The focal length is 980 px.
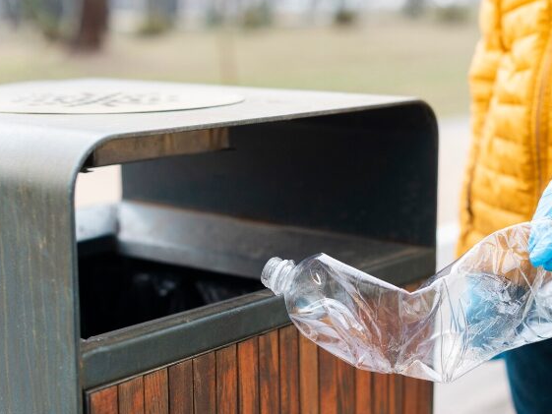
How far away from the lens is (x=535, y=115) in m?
1.93

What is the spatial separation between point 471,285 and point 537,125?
531mm

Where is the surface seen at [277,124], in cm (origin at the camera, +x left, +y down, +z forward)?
(0, -17, 201)

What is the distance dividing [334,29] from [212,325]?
22.4 metres

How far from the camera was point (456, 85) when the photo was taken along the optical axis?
57.9 feet

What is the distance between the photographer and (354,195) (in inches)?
78.3

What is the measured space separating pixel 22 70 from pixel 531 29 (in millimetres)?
14775

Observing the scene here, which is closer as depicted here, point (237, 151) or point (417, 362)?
point (417, 362)

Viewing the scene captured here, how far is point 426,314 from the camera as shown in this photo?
60.4 inches

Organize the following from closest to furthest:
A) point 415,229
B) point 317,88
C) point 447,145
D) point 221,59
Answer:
point 415,229 < point 447,145 < point 317,88 < point 221,59

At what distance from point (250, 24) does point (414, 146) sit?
20.8 meters

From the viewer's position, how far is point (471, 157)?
226 centimetres

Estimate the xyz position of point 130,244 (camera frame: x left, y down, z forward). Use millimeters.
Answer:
(328, 84, 2212)

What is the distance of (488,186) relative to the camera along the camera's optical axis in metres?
2.10

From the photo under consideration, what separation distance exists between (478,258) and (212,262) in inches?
26.4

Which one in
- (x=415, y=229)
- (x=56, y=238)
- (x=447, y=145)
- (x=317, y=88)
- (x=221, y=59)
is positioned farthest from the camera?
(x=221, y=59)

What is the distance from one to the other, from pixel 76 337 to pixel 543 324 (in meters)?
0.76

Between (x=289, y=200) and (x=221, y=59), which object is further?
(x=221, y=59)

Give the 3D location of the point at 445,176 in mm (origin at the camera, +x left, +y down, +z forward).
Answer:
(-1332, -240, 7714)

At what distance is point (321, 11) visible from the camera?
79.3ft

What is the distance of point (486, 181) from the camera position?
6.90ft

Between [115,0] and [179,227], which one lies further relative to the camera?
[115,0]

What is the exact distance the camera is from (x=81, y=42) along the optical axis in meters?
18.0
